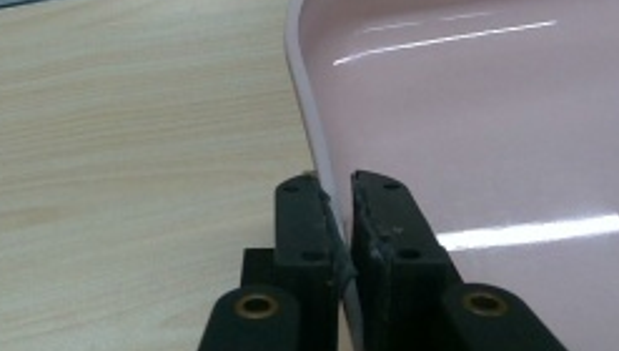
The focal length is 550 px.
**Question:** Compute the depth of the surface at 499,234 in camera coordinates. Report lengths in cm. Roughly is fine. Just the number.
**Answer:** 17

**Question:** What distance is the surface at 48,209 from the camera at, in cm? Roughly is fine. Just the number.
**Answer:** 23

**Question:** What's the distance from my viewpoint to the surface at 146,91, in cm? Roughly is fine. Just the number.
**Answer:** 25

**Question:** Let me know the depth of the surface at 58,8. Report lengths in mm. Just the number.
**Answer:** 267

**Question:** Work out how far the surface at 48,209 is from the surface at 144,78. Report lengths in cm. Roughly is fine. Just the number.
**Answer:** 7

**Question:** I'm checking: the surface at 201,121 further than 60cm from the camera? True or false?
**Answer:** false

